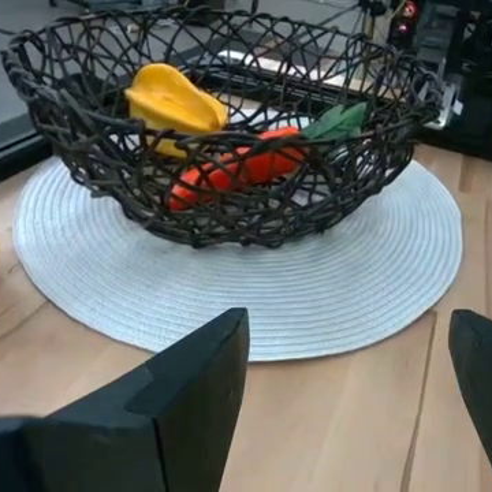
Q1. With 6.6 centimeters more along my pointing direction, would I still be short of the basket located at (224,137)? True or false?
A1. True.

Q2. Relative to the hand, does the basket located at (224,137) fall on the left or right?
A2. I'd say left.

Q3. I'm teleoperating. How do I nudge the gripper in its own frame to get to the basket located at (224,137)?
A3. You'd move 5.7 centimeters left, 3.1 centimeters up and 14.8 centimeters forward.

